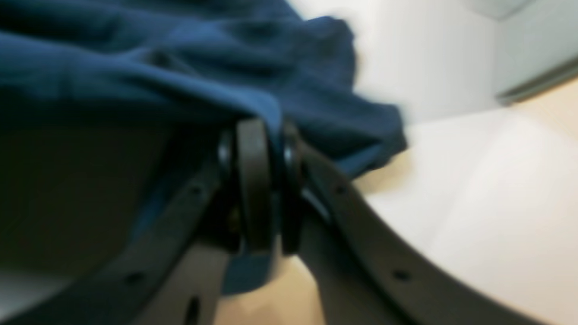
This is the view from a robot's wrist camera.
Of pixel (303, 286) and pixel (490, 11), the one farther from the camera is pixel (490, 11).
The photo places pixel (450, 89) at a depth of 32 centimetres.
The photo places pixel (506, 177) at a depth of 32 centimetres.
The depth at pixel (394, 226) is 28 centimetres.
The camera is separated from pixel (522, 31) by 36 centimetres.
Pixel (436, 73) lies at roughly 32 centimetres from the camera.
